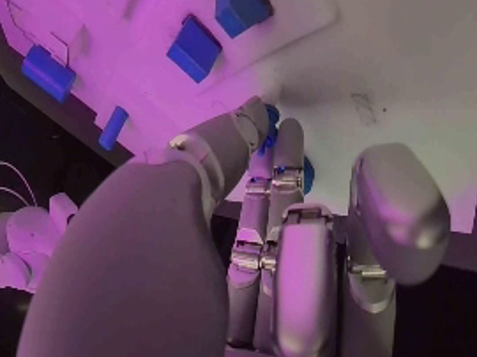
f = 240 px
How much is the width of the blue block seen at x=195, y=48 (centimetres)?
That'd be about 1.9 centimetres.
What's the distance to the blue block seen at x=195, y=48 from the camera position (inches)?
The camera is 4.0 inches from the blue block seen at x=195, y=48.
